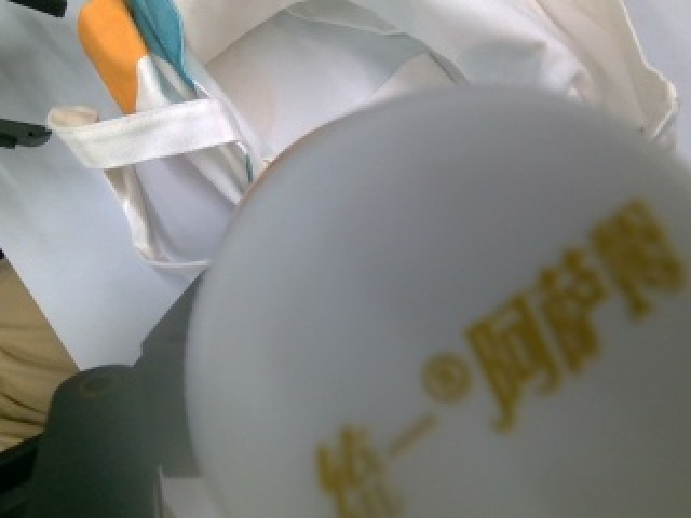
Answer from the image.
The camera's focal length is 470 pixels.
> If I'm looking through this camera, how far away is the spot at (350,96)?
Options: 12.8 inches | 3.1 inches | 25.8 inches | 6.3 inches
12.8 inches
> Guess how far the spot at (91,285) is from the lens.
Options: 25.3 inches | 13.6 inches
13.6 inches
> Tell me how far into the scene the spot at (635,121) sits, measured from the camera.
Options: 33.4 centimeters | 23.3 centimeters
23.3 centimeters
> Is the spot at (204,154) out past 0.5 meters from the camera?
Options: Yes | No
No
